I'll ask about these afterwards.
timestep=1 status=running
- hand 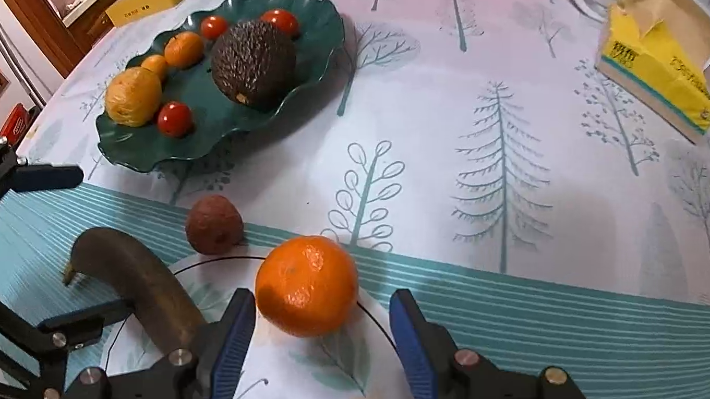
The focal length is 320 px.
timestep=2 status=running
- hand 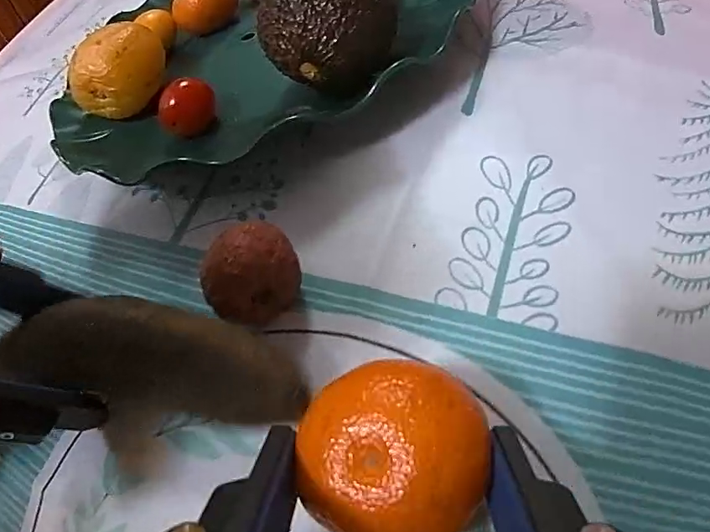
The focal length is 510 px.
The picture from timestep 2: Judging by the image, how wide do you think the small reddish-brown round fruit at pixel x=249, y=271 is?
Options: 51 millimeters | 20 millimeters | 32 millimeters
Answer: 32 millimeters
